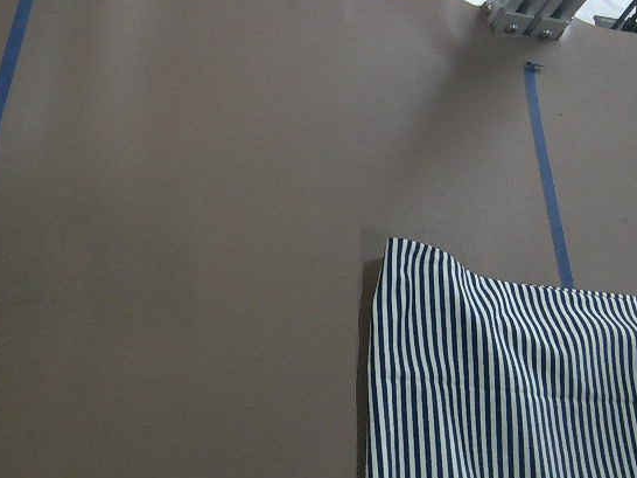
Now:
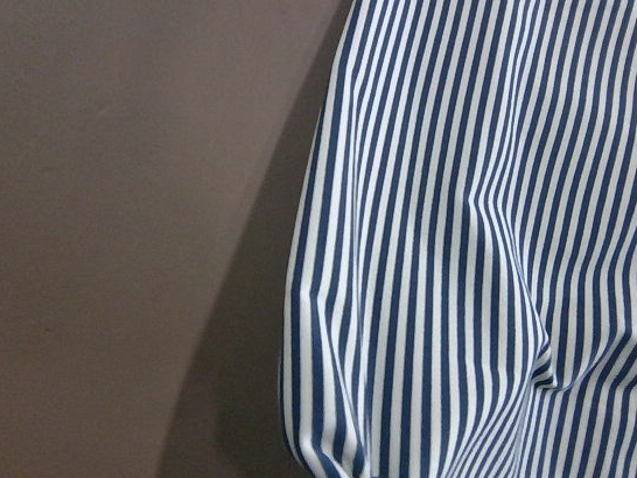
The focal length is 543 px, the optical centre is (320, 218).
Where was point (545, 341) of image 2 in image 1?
out of view
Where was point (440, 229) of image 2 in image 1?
out of view
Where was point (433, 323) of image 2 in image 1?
out of view
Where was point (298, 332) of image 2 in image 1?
out of view
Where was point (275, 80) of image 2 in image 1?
out of view
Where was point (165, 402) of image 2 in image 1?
out of view
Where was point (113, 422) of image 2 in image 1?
out of view
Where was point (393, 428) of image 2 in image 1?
out of view
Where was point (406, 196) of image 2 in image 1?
out of view
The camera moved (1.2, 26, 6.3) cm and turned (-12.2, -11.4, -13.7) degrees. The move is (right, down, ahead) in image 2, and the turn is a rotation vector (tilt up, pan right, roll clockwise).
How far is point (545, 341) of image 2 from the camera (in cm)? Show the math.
In image 1: out of view, so can't triangulate
Depth by eye ≈ 22.7 cm
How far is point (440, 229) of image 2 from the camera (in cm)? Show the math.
In image 1: out of view, so can't triangulate
Depth by eye ≈ 23.5 cm
